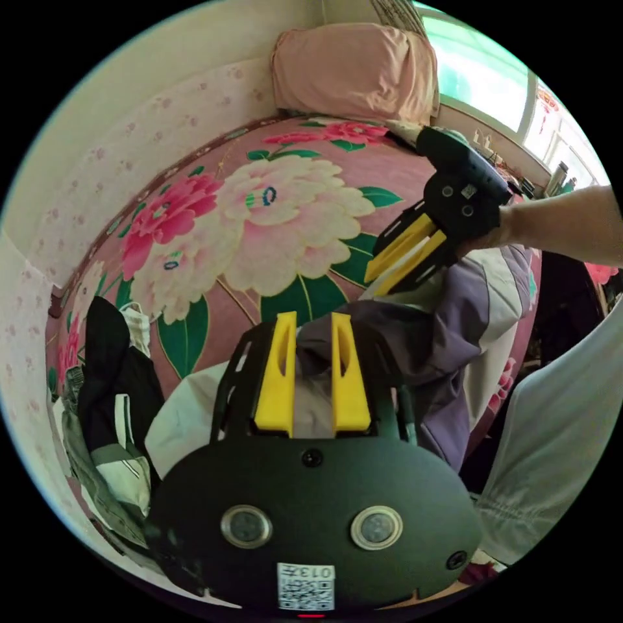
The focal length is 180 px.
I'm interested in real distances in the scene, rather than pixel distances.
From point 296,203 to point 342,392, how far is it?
1.593ft

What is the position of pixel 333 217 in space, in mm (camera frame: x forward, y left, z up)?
(387, -47, 233)

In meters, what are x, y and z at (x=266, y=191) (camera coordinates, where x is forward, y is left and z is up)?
(0.470, 0.145, 0.385)

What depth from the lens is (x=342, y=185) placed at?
439 mm

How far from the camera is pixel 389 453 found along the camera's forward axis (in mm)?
45

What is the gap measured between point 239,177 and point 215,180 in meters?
0.135

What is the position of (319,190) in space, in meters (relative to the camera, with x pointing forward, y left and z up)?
(0.438, -0.016, 0.353)

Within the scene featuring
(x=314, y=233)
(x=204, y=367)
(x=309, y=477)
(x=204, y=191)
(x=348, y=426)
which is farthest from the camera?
(x=204, y=191)

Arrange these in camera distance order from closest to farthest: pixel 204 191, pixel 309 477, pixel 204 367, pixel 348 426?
pixel 309 477 → pixel 348 426 → pixel 204 367 → pixel 204 191

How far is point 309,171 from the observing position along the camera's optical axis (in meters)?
0.492

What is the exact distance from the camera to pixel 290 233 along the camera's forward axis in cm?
38.2

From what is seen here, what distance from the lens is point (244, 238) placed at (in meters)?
0.396

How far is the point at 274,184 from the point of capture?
0.479 metres

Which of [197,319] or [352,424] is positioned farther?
[197,319]

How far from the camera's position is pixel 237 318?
316mm

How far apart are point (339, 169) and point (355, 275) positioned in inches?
17.16

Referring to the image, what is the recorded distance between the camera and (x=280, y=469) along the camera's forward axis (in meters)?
0.043

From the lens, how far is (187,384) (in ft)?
0.771

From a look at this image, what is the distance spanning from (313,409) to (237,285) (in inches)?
10.57

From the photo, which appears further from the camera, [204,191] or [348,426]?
[204,191]

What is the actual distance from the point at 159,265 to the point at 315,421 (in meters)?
0.575

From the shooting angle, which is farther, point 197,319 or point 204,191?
point 204,191

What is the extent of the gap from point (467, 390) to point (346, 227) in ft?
1.261
